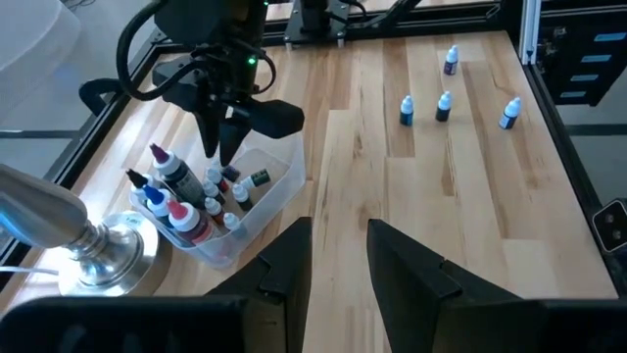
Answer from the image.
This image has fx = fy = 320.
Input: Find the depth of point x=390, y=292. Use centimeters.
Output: Roughly 8.5 cm
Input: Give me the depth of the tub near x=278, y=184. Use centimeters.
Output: Roughly 40.7 cm
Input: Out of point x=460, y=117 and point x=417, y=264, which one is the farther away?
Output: Point x=460, y=117
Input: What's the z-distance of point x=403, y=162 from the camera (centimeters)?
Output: Roughly 45.7 cm
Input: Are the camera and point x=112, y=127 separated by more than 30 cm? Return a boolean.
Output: True
